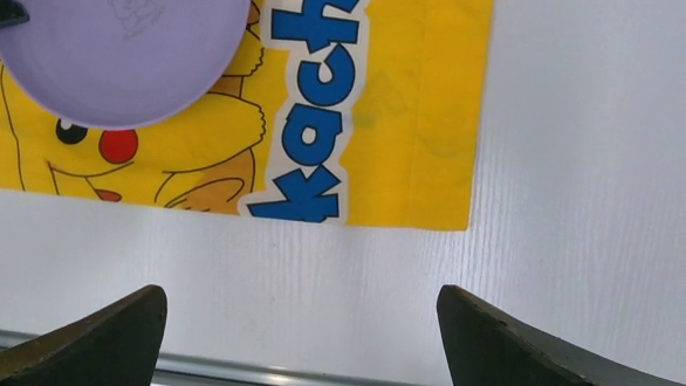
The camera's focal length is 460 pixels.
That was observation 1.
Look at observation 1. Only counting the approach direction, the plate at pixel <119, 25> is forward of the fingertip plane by 11 inches.
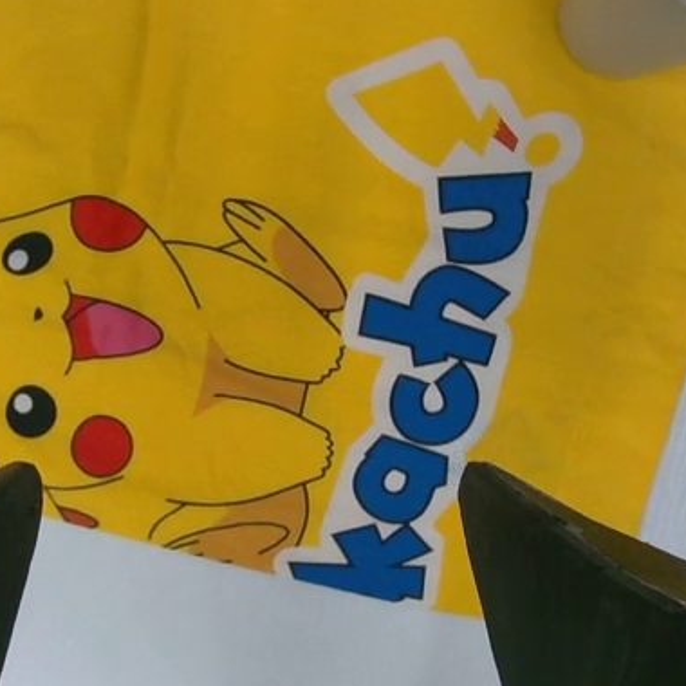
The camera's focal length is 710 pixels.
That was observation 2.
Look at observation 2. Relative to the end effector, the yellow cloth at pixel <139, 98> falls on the left.
